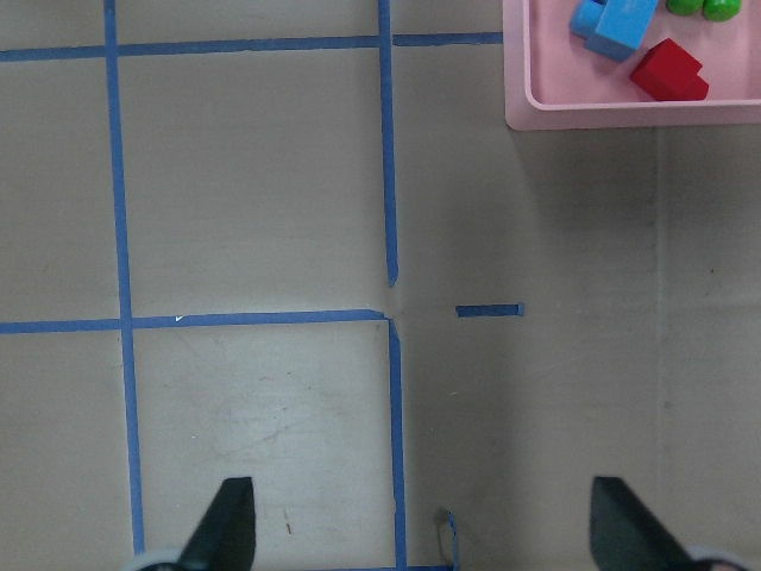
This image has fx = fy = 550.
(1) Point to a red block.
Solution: 670,70
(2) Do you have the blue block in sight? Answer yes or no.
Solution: yes
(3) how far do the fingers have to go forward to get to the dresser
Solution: not visible
